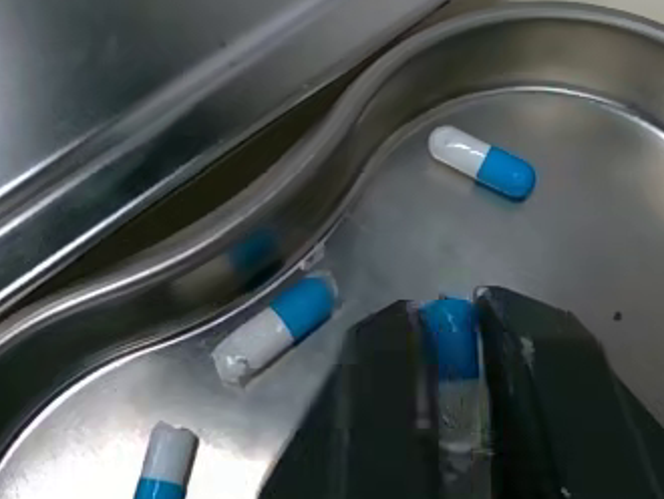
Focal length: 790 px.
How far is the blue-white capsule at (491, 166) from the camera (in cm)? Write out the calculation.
True span ≈ 2.2 cm
Edge pixels: (430, 135), (533, 187)
Span in the image = √((533 - 430)² + (187 - 135)²) = 115 px
Depth = focal length × true span / span in the image = 790 × 2.2 / 115 = 15.1 cm
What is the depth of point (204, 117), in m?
0.13
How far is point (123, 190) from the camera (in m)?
0.12
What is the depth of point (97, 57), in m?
0.16
